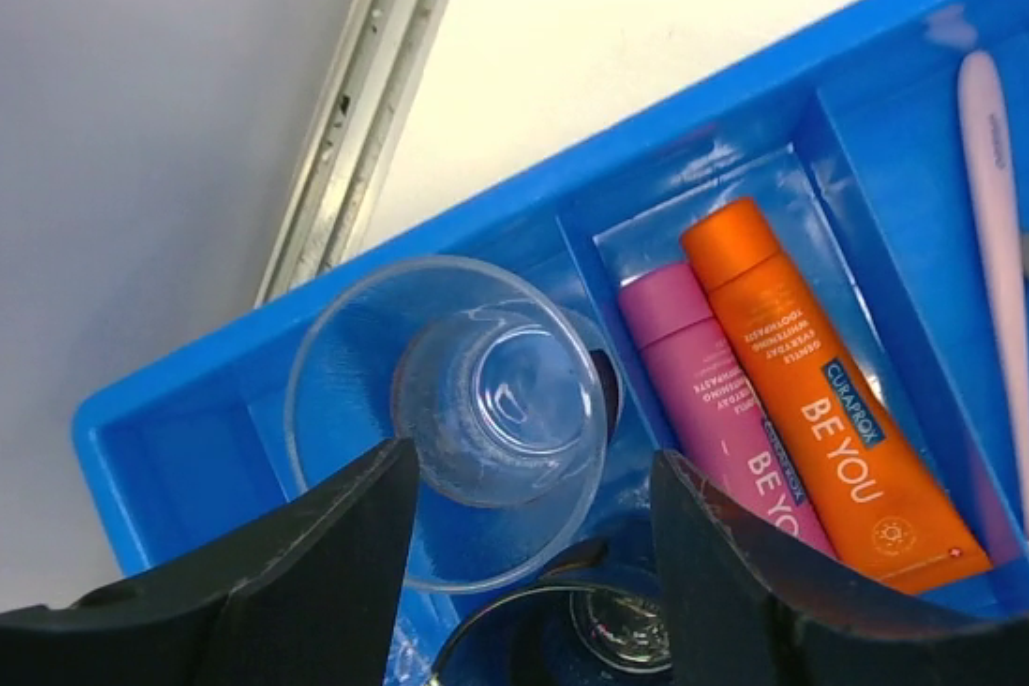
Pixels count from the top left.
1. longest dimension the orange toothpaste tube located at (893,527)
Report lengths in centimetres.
Probably 14.7 centimetres.
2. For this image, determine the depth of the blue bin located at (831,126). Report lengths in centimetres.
About 20.7 centimetres.
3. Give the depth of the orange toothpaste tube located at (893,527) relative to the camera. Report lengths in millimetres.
The camera is 246 millimetres from the orange toothpaste tube located at (893,527).
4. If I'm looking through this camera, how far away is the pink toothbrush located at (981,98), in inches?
Maybe 9.4 inches.
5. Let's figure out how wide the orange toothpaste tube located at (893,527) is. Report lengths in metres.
Best guess: 0.032 metres.
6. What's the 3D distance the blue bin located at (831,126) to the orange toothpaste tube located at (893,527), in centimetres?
About 13.2 centimetres.
